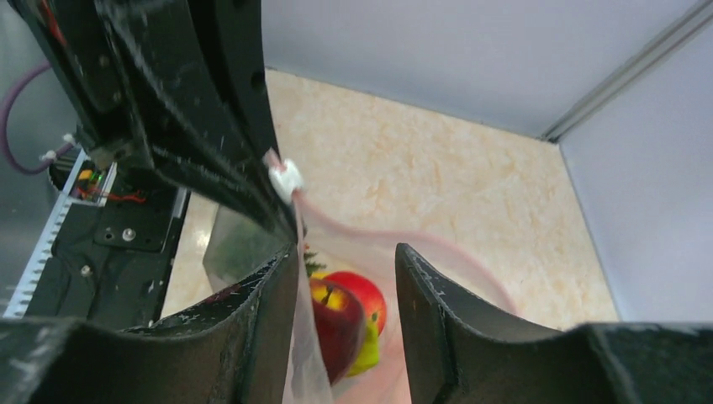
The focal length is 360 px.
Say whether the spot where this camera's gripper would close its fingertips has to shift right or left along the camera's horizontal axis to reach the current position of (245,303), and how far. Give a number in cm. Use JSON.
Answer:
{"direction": "left", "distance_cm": 2.3}

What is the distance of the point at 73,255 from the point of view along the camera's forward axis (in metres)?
0.383

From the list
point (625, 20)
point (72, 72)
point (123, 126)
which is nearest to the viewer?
point (72, 72)

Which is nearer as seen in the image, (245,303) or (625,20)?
(245,303)

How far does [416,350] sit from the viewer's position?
0.105 metres

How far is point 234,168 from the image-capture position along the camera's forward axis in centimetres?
15.0

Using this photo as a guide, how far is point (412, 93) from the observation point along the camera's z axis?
2.448 ft

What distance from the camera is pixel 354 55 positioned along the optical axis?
669 millimetres

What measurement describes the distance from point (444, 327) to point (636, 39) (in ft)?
2.621

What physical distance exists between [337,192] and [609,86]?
1.940 ft

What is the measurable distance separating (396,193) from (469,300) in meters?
0.491

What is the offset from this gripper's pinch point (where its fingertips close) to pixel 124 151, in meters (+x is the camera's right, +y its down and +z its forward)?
(-0.105, -0.045, 0.020)

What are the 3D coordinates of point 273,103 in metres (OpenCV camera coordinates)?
(-0.133, -0.161, 0.582)

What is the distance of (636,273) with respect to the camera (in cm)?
62.8

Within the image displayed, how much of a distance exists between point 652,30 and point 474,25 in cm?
30.9

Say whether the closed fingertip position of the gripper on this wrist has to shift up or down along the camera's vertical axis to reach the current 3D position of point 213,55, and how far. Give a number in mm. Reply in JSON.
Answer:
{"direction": "up", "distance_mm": 74}

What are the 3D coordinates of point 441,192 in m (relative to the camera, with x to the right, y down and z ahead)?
(0.143, -0.021, 0.614)

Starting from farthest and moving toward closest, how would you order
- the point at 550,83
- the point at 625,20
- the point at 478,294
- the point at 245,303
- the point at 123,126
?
the point at 550,83 > the point at 625,20 > the point at 478,294 > the point at 123,126 > the point at 245,303

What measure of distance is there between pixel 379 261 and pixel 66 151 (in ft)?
1.366

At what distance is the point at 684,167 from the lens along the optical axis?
0.582m

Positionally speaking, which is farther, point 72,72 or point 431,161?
point 431,161

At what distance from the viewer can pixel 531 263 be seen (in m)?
0.609

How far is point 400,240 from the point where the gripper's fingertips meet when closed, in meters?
0.400

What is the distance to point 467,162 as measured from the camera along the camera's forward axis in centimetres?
67.2

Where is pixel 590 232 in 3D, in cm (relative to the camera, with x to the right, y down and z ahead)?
(45.4, 5.5, 69.9)

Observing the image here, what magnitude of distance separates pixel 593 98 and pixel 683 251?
34.0 cm

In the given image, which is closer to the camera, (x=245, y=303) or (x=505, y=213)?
(x=245, y=303)
